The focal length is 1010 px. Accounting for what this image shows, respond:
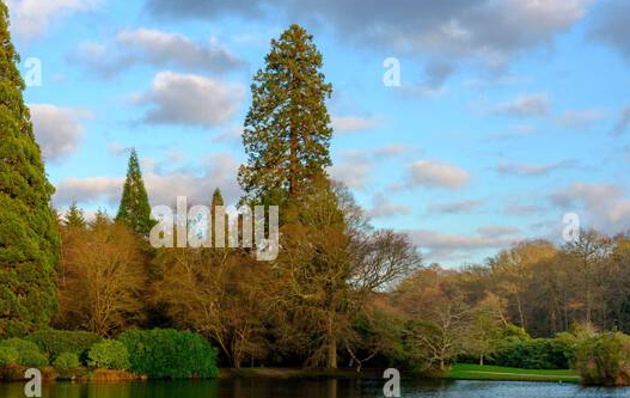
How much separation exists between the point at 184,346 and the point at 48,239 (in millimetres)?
7720

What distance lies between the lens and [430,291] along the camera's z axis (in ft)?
174

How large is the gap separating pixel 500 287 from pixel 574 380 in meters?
31.4

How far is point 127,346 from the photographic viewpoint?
40719mm

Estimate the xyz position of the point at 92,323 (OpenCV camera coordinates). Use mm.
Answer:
(-9997, 5564, 44346)

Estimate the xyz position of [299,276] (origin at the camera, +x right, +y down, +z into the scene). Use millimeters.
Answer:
(-749, 3586, 46430)

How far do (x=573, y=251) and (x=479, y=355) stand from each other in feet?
83.4

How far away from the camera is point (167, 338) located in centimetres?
4137

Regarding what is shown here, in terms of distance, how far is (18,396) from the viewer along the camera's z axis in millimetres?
29324

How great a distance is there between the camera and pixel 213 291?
45.9 m

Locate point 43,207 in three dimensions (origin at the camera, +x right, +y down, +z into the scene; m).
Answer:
(-11.89, 0.34, 43.37)

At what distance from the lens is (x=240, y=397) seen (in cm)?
3153

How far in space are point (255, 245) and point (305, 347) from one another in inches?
217

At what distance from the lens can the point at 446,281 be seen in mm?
67862

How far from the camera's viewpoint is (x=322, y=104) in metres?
55.3

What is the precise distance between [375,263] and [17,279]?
650 inches

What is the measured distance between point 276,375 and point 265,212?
9383mm

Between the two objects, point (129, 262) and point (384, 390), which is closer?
point (384, 390)

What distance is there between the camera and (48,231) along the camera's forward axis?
43.1m
